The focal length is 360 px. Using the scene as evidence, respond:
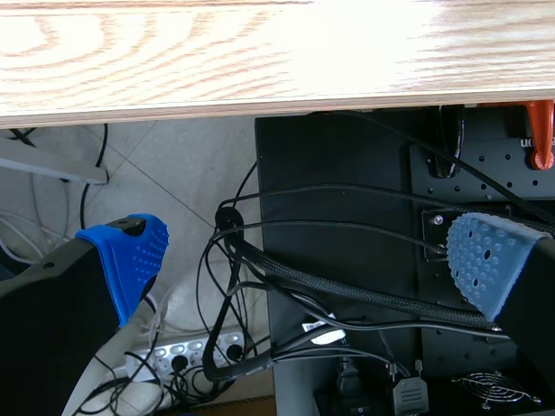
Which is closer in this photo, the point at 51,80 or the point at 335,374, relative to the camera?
the point at 51,80

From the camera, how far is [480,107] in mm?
378

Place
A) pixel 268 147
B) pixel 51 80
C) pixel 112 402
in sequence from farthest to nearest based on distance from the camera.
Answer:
pixel 112 402 → pixel 268 147 → pixel 51 80

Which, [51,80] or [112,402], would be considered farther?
[112,402]

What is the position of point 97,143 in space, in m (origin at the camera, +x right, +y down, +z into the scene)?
(-0.422, -0.153, 0.834)

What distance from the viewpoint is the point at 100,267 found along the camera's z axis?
86mm

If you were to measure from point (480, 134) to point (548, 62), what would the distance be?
9.97 inches

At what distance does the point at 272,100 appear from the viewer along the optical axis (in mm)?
137

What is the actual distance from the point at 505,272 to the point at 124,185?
86.4 centimetres

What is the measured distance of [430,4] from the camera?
0.143 metres

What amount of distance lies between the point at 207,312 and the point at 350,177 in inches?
24.05

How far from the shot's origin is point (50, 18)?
13.0 centimetres

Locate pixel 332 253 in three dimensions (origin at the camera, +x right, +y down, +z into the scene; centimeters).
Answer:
(5.9, 4.8, 37.7)

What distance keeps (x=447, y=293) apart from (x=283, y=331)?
0.582 feet

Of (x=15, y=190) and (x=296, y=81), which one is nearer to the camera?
(x=296, y=81)

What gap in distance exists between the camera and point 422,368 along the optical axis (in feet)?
1.225

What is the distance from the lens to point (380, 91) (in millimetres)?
141

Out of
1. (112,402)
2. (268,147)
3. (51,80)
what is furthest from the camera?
(112,402)

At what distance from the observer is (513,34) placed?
0.480 ft

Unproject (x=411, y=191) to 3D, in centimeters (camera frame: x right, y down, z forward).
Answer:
(14.2, -1.7, 37.4)

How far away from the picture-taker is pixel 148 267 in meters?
0.105

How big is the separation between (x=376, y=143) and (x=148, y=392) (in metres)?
0.793

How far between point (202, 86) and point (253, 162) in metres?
0.733
